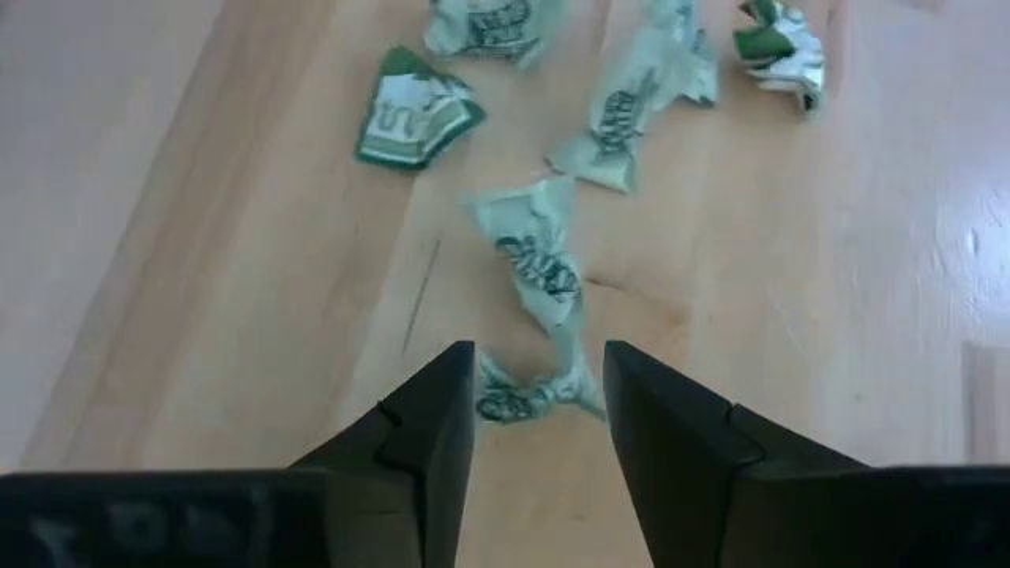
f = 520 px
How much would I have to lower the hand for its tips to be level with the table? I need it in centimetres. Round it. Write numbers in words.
three centimetres
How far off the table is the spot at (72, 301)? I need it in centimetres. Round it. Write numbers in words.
zero centimetres
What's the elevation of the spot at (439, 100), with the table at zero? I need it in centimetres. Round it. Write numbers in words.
two centimetres
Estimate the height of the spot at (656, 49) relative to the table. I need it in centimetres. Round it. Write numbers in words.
three centimetres
